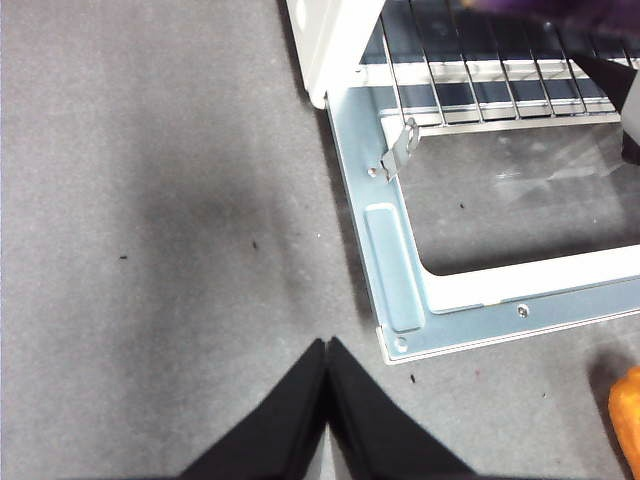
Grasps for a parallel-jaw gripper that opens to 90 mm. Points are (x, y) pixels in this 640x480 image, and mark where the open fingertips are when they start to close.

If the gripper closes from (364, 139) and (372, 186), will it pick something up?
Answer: No

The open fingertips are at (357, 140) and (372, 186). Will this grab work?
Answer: No

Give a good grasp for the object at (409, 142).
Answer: [[373, 164], [416, 156]]

